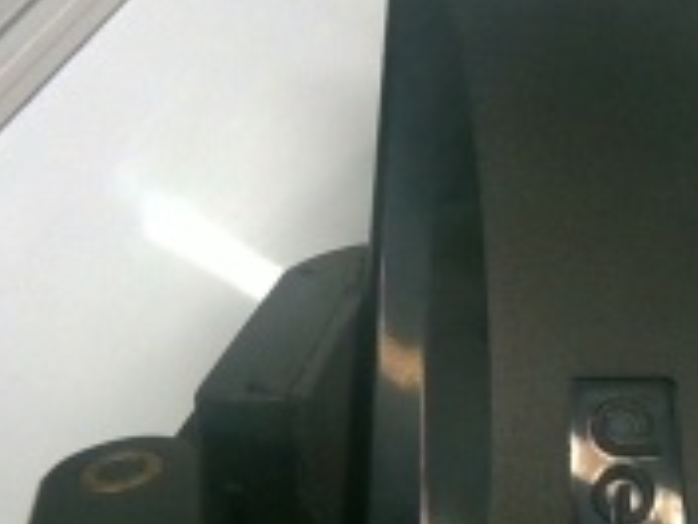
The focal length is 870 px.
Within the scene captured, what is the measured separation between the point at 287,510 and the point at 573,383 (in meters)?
0.026

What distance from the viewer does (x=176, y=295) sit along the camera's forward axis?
0.124m

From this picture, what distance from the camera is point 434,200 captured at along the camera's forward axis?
83 mm

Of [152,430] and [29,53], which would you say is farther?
[29,53]

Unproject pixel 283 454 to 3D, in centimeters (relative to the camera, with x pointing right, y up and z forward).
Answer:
(-0.5, -1.5, 6.7)

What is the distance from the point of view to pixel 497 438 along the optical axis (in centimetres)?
7.2

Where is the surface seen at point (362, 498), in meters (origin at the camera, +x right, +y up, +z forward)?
(0.001, -0.020, 0.075)

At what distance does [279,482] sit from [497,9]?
0.174 ft

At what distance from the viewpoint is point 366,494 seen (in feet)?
0.245

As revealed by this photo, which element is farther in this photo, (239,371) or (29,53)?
(29,53)

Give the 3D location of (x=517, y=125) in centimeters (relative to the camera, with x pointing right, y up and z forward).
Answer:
(1.7, 1.3, 8.4)

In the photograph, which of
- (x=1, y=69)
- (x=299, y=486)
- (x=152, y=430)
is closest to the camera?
(x=299, y=486)

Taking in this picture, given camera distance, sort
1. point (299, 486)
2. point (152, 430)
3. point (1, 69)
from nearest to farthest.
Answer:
point (299, 486), point (152, 430), point (1, 69)

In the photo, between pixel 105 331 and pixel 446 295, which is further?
pixel 105 331

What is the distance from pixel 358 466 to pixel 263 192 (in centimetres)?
5.9

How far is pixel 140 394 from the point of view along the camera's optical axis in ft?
0.389

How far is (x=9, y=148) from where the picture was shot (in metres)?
0.139

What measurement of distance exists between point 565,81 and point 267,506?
49 millimetres

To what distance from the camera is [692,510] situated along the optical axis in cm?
6.6

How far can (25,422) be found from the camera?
0.394ft

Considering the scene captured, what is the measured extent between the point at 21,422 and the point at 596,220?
0.080 meters

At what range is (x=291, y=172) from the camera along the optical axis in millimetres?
129
